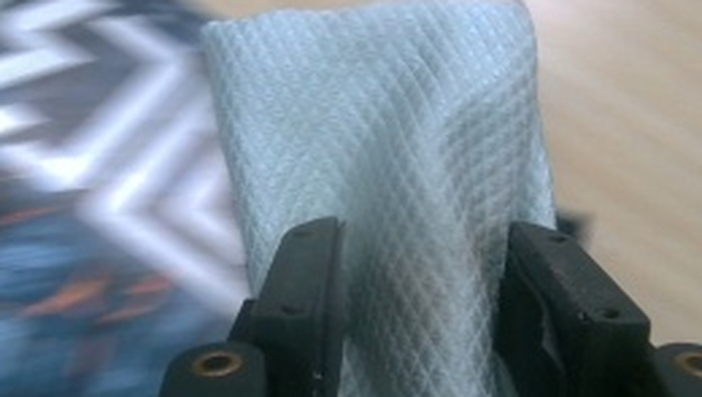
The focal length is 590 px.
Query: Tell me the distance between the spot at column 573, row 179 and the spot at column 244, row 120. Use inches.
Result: 3.5 inches
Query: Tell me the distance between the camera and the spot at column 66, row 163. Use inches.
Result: 5.1 inches
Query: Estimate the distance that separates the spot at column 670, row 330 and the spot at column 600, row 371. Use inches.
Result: 3.5 inches
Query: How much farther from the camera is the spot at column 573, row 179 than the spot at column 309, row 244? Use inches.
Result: 2.7 inches
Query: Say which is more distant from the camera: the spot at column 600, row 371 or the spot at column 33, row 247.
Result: the spot at column 33, row 247
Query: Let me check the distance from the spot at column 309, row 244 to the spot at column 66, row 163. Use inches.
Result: 2.9 inches
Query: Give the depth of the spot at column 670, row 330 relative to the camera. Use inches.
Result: 5.4 inches
